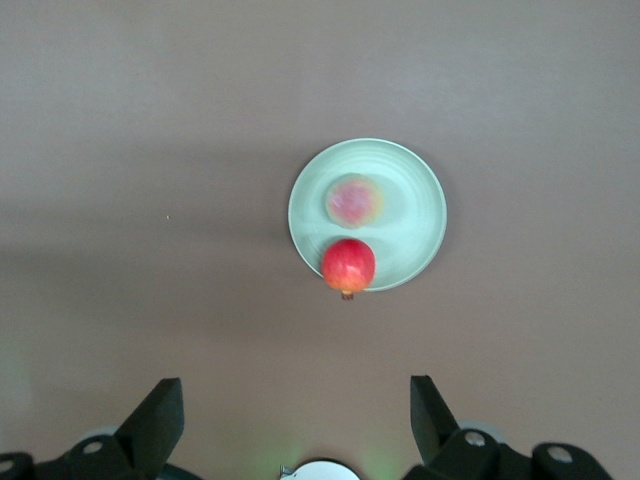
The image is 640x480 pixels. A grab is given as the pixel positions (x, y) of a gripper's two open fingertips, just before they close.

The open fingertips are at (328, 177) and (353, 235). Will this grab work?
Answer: Yes

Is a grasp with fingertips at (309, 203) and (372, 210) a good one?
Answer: No

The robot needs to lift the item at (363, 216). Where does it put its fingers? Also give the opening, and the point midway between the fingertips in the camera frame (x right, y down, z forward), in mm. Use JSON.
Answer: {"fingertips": [[323, 193], [386, 209]], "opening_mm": 90, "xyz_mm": [45, -56, 539]}

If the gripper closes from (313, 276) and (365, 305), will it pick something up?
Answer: No

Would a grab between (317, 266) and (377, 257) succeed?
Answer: Yes

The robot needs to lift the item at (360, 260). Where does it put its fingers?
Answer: [[318, 258], [379, 270]]

